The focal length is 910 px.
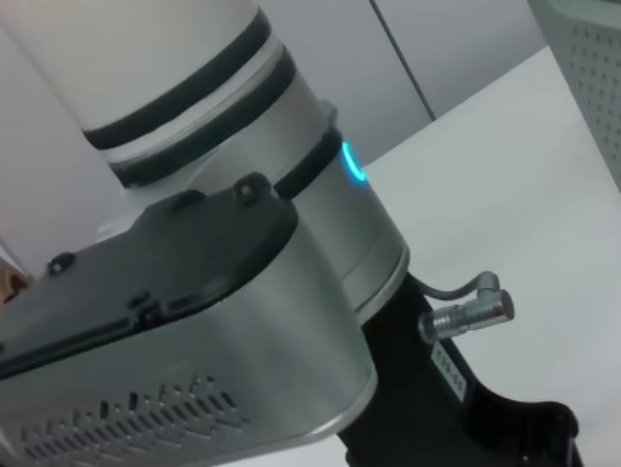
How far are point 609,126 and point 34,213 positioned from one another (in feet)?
1.86

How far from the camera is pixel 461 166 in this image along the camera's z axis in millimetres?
677

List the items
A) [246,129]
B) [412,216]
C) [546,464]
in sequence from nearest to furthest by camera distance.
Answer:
[246,129], [546,464], [412,216]

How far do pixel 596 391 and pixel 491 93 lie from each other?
402 mm

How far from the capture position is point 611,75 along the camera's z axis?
0.37 metres

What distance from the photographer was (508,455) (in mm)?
279

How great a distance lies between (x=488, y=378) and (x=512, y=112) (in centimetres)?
30.7

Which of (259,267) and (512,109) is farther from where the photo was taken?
(512,109)

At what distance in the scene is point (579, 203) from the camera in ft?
1.79

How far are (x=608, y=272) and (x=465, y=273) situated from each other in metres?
0.10

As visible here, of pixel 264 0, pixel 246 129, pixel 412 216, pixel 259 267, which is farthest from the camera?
pixel 264 0

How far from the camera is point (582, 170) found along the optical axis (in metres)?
0.58

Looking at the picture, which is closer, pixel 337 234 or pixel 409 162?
pixel 337 234

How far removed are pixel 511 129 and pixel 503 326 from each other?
0.24 meters

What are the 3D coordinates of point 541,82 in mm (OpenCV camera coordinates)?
(182, -119, 724)

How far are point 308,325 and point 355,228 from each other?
6.8 cm

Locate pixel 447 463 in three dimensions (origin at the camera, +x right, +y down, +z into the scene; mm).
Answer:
(43, 72, 283)

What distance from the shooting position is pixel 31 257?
851 mm

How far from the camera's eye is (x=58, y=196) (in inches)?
32.48

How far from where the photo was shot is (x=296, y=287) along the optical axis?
178 mm

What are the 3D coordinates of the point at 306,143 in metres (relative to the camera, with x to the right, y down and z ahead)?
(-0.001, -0.023, 0.237)

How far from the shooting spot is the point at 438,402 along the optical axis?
0.27 m

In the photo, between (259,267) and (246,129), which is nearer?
(259,267)
